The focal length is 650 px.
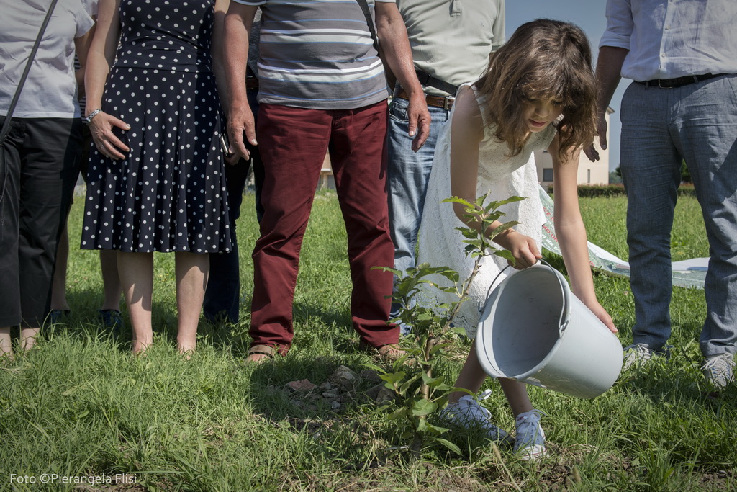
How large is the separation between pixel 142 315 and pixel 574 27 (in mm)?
2110

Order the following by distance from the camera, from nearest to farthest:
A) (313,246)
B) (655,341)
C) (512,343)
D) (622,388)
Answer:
(512,343) → (622,388) → (655,341) → (313,246)

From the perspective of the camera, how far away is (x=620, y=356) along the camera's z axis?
1848 millimetres

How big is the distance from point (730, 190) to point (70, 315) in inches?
133

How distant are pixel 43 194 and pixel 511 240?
2.12 meters

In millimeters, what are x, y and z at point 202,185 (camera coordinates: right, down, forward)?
(-724, -264, 2818)

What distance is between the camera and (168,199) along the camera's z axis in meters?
2.78

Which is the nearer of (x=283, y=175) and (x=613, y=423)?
(x=613, y=423)

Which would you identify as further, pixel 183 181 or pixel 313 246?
pixel 313 246

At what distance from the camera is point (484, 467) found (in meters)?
1.95

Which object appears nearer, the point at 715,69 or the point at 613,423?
the point at 613,423

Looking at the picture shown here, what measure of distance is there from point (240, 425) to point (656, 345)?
1975 millimetres

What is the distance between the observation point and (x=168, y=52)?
2854mm

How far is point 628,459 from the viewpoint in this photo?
6.81ft

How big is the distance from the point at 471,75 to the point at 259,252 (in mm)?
1650

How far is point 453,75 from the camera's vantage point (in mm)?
3543

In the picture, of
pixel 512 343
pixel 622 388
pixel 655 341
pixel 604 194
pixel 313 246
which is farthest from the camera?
pixel 604 194

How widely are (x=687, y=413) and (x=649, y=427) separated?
0.16 metres

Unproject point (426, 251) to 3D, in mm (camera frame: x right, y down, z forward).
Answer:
(234, 23, 2613)

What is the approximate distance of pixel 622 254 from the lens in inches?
252

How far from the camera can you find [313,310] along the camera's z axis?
3.78m

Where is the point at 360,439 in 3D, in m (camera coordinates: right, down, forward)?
(-0.03, 0.63, 2.10)

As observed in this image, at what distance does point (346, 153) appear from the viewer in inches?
116
